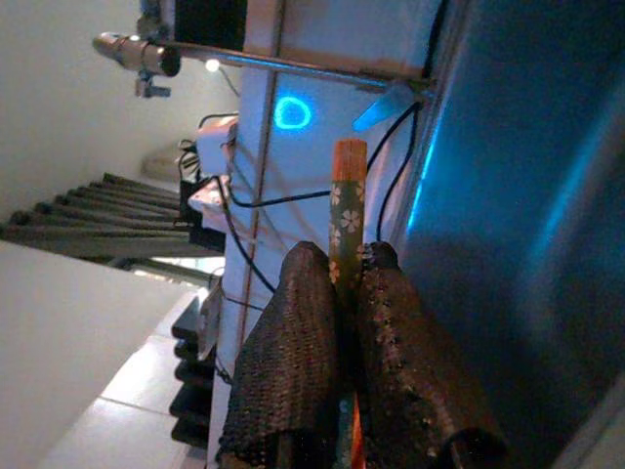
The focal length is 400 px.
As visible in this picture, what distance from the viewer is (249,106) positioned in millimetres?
489

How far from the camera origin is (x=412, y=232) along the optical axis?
0.45 m

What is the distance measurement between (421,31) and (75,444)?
1.12 metres

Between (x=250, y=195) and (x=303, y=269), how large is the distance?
47.0 centimetres

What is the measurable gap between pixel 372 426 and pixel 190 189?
1.917 feet

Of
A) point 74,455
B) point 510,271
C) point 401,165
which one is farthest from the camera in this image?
point 74,455

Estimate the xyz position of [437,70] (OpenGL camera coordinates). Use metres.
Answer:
(0.138, 0.172, -0.421)

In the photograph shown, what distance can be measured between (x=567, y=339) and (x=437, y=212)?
0.17 m

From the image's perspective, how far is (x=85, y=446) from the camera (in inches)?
36.05

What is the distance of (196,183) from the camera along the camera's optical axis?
23.55 inches

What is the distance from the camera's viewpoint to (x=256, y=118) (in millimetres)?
495

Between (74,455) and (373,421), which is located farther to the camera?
(74,455)

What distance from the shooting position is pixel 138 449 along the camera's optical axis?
3.047 feet

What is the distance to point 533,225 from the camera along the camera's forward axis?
40.7cm

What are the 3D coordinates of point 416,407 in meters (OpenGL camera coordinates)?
(0.015, -0.026, -0.055)

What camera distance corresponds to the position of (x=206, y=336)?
0.62 meters

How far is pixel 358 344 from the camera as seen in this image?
8.0cm

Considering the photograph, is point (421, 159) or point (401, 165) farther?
point (401, 165)

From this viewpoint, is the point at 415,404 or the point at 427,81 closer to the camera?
the point at 415,404

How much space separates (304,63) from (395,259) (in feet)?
1.27

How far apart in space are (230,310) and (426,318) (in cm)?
59.1

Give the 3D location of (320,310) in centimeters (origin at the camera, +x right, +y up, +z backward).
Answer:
(0.2, -1.5, -7.0)

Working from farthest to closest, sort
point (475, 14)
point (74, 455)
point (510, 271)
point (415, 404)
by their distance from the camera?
1. point (74, 455)
2. point (510, 271)
3. point (475, 14)
4. point (415, 404)
